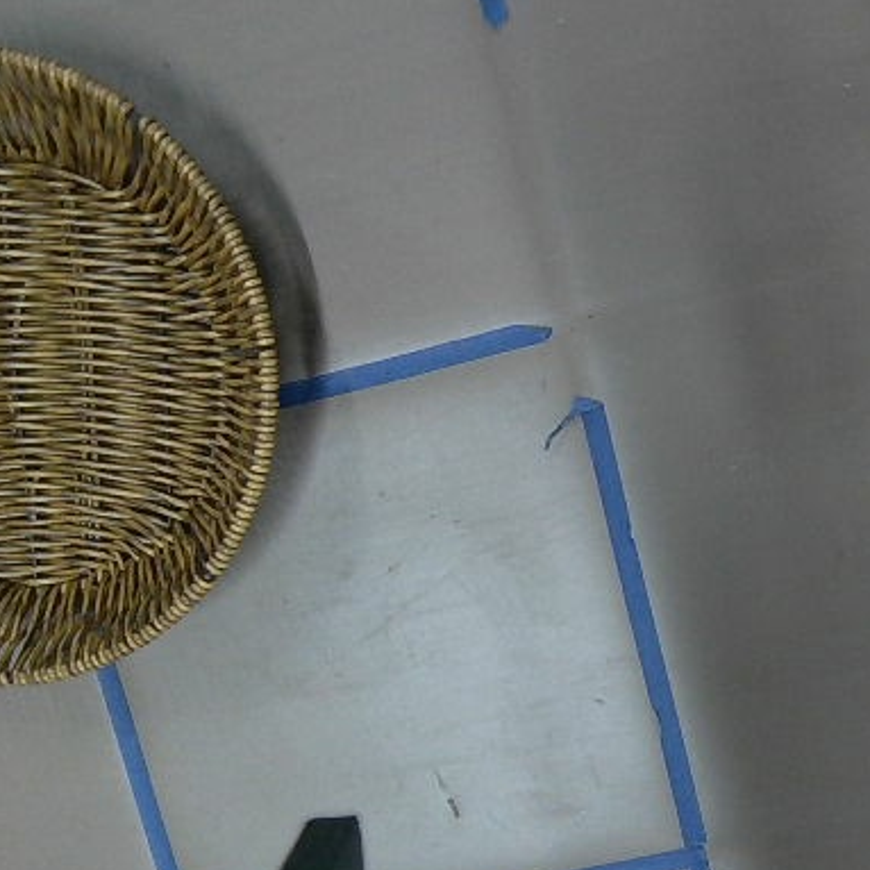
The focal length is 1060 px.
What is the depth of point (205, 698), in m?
0.463
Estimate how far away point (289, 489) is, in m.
0.446
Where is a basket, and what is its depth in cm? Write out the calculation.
Pixel: (42, 251)
Endpoints: (60, 67), (60, 678)
Apparent span = 678 − 67 = 611 px
True span ≈ 23.1 cm
Distance from the camera = focal length × true span / apparent span = 1060 × 23.1 / 611 = 40.1 cm
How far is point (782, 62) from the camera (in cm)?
40.7
